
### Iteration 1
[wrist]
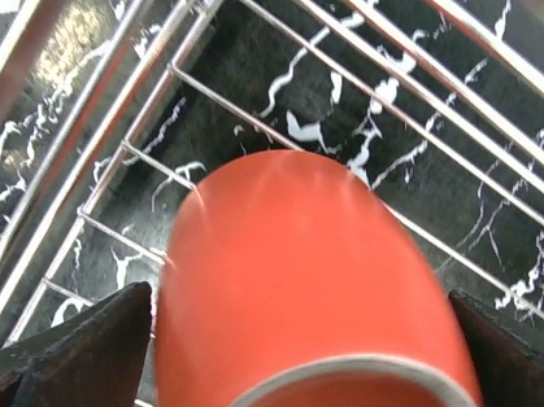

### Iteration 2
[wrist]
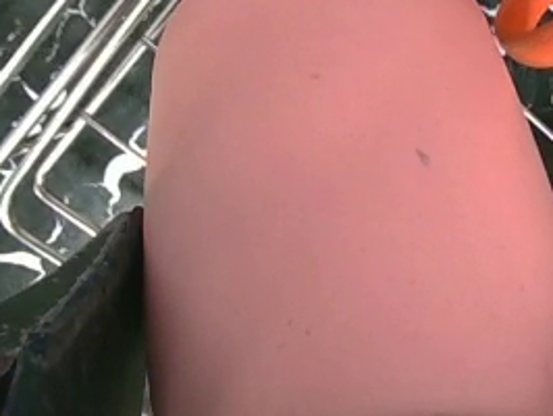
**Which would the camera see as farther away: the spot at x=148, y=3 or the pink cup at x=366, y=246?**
spot at x=148, y=3

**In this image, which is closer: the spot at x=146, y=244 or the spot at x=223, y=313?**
spot at x=223, y=313

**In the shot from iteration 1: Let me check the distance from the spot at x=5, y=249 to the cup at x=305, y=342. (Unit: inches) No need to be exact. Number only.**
6

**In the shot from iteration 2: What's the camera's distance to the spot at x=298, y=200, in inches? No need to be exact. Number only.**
4

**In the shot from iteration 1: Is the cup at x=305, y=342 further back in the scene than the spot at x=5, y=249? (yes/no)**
no

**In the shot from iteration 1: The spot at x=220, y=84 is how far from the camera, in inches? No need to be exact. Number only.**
8

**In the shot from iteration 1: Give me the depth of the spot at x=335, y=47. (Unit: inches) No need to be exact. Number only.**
8

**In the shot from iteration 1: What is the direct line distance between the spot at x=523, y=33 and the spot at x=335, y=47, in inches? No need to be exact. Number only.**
3

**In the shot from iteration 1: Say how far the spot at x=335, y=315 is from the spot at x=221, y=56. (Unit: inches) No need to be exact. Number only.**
5

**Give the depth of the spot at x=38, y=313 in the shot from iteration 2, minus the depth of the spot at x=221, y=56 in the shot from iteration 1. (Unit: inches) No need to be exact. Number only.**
-4

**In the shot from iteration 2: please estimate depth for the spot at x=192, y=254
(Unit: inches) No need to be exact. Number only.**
4

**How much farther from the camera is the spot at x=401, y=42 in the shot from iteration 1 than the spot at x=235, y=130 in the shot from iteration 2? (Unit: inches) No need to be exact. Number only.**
3

